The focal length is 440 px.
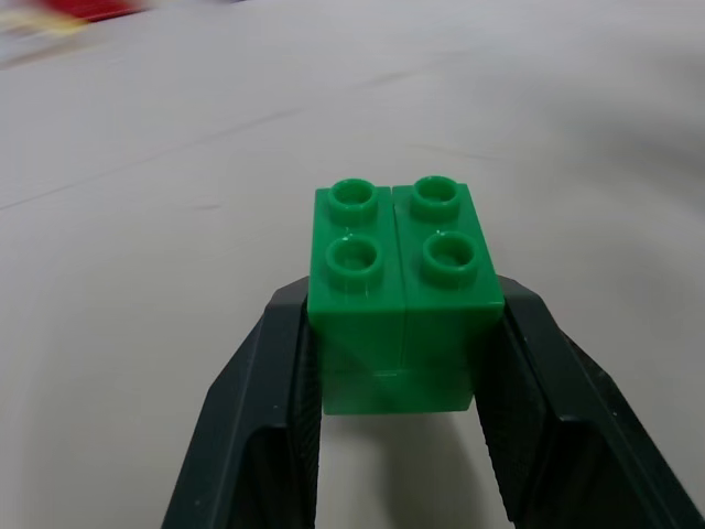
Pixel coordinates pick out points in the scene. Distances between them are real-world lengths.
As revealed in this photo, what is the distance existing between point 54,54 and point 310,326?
0.383 metres

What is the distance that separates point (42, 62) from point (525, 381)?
1.319 ft

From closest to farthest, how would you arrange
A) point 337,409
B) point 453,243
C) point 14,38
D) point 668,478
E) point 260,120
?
point 668,478
point 453,243
point 337,409
point 260,120
point 14,38

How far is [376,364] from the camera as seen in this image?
0.081m

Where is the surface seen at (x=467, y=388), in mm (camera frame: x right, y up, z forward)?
(23, -25, 88)

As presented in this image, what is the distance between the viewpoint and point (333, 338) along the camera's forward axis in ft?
0.247

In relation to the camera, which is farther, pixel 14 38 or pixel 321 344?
pixel 14 38

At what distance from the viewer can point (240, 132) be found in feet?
0.737

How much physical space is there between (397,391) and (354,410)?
0.013m

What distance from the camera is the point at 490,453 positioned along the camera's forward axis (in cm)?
8.2

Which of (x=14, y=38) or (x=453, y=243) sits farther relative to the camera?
(x=14, y=38)

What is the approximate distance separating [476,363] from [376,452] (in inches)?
1.25

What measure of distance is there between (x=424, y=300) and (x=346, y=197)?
0.028m

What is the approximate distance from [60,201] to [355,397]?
171 mm

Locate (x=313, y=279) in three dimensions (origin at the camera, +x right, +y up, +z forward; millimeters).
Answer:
(-7, -2, 75)

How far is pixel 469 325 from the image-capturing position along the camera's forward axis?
72 millimetres

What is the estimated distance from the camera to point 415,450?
93 mm

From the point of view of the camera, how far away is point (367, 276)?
70 millimetres

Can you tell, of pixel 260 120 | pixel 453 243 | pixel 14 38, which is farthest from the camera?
pixel 14 38

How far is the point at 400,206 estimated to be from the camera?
8.6 cm

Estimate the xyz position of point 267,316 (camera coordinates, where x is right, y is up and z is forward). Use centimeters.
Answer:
(-1.5, -0.9, 7.4)

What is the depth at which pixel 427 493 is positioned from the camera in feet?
0.295
